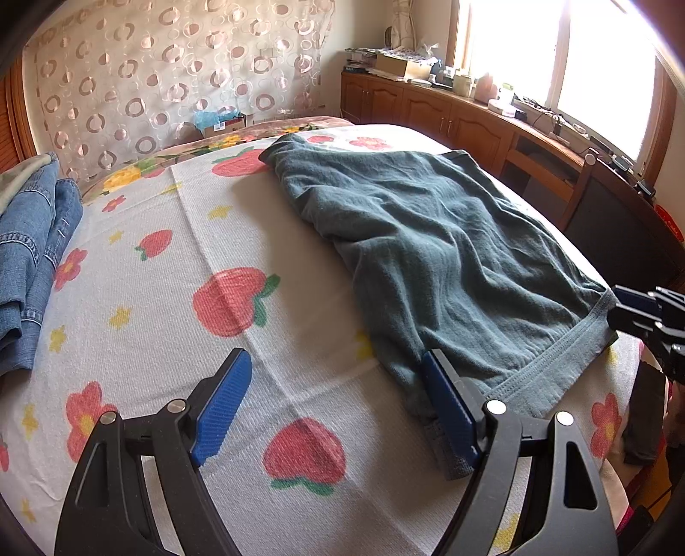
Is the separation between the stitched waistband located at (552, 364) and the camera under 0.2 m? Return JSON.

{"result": true}

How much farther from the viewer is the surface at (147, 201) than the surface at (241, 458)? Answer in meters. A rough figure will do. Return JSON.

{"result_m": 0.13}

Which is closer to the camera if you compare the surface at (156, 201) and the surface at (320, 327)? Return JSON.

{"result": "surface at (320, 327)"}

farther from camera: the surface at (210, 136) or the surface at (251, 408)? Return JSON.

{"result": "surface at (210, 136)"}

